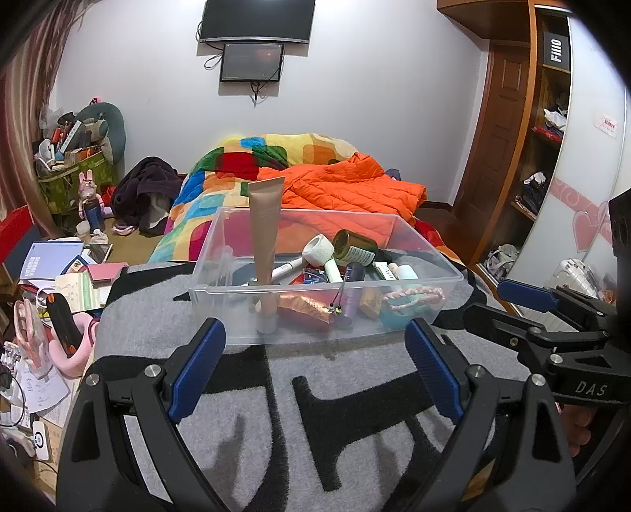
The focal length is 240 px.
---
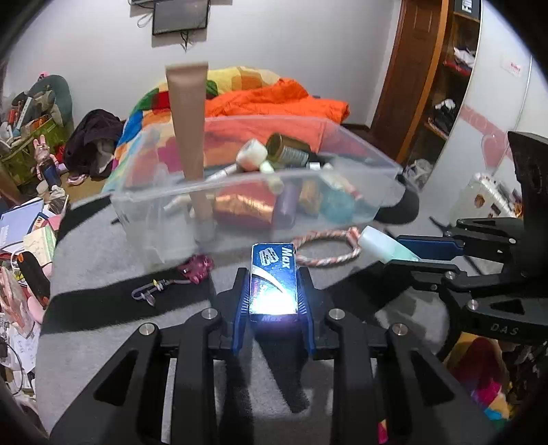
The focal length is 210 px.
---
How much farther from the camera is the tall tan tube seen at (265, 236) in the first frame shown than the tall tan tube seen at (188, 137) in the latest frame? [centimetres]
5.3 cm
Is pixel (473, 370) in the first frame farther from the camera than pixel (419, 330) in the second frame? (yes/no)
No
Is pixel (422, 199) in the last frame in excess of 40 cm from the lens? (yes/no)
No
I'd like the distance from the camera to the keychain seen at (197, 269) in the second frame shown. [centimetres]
15.9 cm
